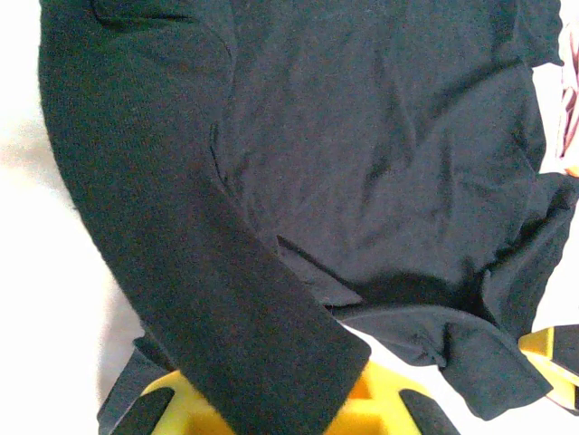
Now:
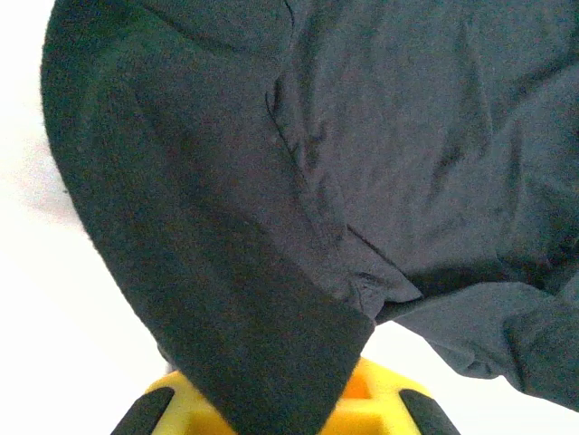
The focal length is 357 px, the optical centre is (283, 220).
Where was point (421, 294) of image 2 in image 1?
[361, 299]
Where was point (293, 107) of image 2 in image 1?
[218, 142]
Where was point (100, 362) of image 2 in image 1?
[56, 378]
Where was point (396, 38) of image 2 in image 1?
[314, 71]
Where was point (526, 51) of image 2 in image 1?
[447, 66]
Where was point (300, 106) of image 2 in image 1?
[225, 141]
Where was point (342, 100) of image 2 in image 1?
[265, 131]
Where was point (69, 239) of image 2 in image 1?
[20, 275]
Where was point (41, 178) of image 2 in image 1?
out of view
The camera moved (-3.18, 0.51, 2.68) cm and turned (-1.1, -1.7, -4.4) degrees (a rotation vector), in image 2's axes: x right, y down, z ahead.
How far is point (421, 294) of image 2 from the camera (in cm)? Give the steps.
Same point in image 1: (361, 299)
Lens distortion: small
Without the rotation = (361, 299) rotated by (1.1, 1.7, 4.4) degrees = (366, 299)
Shift in x = 366 - 421 = -55 px
Pixels from centre = 366 - 283 = 83 px
Depth = (focal length × move right - pixels from centre × move ahead) / shift = (357 × (-3.18) - 83 × 2.68) / (-55) = (-1135.26 - 222.44) / (-55) = -1357.7 / (-55) = 24.7 cm
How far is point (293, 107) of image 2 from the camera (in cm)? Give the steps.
Same point in image 1: (218, 142)
Lens distortion: small
Without the rotation = (218, 142) rotated by (1.1, 1.7, 4.4) degrees = (235, 131)
Shift in x = 235 - 293 = -58 px
Pixels from centre = 235 - 283 = -48 px
Depth = (focal length × move right - pixels from centre × move ahead) / shift = (357 × (-3.18) - (-48) × 2.68) / (-58) = (-1135.26 - (-128.64)) / (-58) = -1006.62 / (-58) = 17.4 cm
